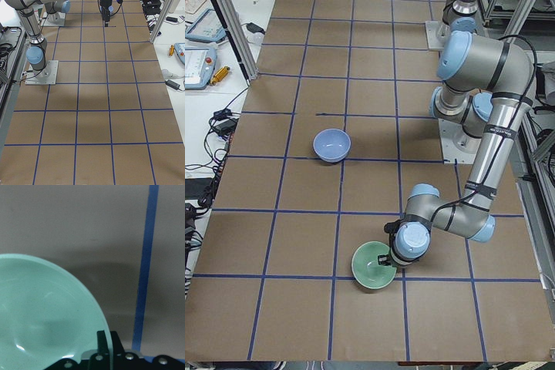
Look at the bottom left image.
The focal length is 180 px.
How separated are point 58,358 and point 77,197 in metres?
0.168

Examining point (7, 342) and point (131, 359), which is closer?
point (131, 359)

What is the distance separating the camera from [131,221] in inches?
7.23

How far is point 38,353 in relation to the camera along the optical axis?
0.612ft

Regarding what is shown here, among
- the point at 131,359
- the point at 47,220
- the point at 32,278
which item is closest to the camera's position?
the point at 131,359

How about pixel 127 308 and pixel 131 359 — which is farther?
pixel 127 308

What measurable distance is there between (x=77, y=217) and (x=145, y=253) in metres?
0.080

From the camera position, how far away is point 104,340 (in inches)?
5.48

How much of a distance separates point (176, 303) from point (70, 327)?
0.376ft

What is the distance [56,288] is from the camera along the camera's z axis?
0.576ft

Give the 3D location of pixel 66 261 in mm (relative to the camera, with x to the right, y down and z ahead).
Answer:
(-28, -17, 191)

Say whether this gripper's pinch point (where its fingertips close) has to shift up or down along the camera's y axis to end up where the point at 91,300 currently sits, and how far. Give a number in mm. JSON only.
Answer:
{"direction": "up", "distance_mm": 35}

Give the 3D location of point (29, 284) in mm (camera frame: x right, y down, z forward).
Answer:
(-60, 6, 171)

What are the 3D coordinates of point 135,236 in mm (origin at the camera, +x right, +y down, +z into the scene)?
(44, -43, 185)

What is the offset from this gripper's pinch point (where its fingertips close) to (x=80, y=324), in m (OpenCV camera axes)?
(-0.026, -0.011, 0.019)

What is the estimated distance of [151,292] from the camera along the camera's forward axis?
190mm

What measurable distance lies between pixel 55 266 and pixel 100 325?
67mm

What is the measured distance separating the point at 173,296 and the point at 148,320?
0.122 feet

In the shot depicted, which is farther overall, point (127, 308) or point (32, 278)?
point (127, 308)

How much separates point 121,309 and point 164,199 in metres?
0.122

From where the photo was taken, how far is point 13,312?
180 millimetres

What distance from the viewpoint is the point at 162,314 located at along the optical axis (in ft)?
0.628

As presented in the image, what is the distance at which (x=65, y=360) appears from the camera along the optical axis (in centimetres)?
10.7

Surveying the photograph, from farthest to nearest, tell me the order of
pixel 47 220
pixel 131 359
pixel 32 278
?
pixel 47 220 > pixel 32 278 > pixel 131 359

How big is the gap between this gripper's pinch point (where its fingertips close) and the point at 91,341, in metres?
0.019

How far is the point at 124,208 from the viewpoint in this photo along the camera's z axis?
0.183 m

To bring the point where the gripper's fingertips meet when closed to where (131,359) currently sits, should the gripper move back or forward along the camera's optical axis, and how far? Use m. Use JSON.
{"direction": "back", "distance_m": 0.049}
